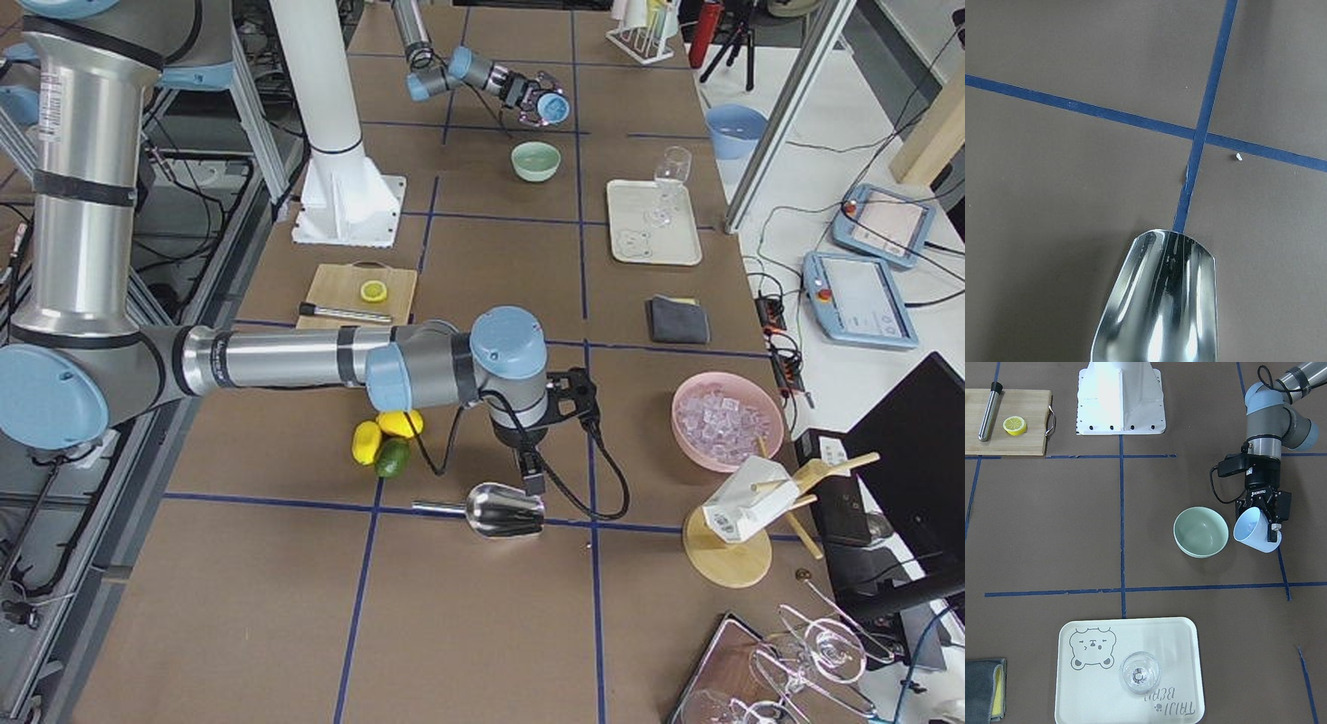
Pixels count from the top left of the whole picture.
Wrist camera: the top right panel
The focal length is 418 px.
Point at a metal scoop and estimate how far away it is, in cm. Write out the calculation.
Pixel: (1157, 314)
Endpoints: (1106, 303), (1216, 303)
Size in the image = 1216 - 1106 = 110 px
True size ≈ 9.2 cm
Depth = focal length × true size / size in the image = 418 × 9.2 / 110 = 35.0 cm
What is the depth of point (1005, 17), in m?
0.39
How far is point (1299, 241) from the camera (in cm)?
37.0
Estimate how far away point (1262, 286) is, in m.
0.36
